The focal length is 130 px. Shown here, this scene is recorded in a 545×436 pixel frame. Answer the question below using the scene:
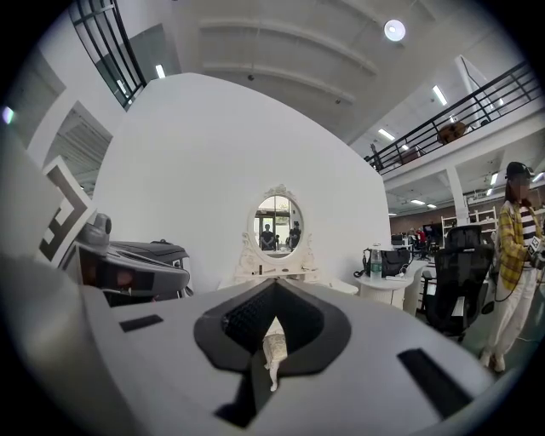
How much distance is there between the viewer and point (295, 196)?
46.66 inches

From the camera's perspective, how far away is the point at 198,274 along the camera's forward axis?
0.876m

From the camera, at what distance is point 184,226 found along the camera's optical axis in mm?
895

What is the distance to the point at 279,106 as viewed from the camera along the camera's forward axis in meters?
1.359

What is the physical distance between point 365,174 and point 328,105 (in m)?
3.817

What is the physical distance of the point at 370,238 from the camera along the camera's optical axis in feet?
4.540

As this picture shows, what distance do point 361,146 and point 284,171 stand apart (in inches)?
205.21

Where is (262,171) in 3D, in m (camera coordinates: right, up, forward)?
(-0.116, 0.416, 1.139)

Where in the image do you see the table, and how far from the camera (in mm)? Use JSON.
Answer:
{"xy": [271, 270], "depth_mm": 1026}

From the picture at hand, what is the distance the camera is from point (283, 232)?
1146 mm

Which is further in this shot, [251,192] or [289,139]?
[289,139]

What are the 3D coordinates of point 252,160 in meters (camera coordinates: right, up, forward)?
(-0.212, 0.523, 1.126)

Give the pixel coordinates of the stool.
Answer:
[274, 344]

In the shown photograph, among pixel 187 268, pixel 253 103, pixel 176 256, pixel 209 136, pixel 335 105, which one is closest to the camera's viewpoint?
pixel 176 256

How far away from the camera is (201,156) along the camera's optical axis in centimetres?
99.0

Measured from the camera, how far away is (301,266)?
1.092 metres

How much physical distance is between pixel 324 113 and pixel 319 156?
13.353 feet

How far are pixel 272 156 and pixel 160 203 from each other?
3.583ft

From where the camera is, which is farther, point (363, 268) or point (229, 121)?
point (363, 268)
